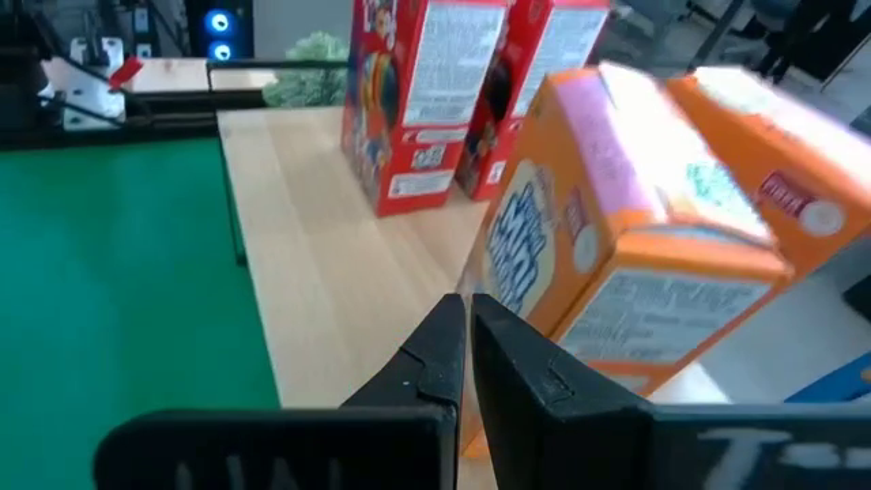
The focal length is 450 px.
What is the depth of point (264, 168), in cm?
25.6
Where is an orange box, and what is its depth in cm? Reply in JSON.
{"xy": [623, 251], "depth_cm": 8.4}
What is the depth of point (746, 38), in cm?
344.1
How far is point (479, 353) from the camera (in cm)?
9.1
